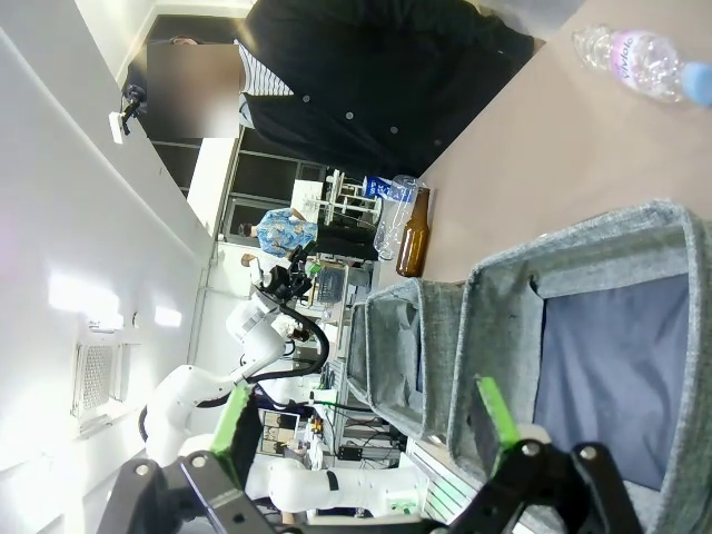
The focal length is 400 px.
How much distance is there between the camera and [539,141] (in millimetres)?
456

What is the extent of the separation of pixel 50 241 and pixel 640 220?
273.0cm

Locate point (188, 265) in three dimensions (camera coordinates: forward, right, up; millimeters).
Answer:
(4832, -2143, 106)

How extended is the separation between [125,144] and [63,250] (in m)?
1.063

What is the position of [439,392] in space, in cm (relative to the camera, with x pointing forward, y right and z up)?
(49.2, 10.8, -15.2)

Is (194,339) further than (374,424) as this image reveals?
Yes

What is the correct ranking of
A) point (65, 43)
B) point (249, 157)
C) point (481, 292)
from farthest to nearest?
point (249, 157) → point (65, 43) → point (481, 292)

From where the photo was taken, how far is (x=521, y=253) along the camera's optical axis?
0.340 meters

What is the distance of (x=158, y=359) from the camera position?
4.026 meters

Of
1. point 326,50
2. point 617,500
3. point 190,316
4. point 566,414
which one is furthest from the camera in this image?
point 190,316

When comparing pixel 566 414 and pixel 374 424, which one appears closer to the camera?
pixel 566 414

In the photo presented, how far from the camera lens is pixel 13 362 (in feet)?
5.344

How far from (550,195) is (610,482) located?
413 mm

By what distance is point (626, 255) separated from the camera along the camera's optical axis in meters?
0.285

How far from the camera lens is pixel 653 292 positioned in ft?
0.831

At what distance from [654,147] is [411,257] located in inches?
23.47

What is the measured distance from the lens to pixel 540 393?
0.381m

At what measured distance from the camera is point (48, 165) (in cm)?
181.1

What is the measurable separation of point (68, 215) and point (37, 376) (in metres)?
1.059

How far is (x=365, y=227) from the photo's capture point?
5130 mm

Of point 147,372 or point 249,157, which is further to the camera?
point 249,157

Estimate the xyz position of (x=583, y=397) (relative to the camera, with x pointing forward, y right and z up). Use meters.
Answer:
(0.317, 0.210, -0.115)

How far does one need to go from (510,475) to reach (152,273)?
4.201 metres
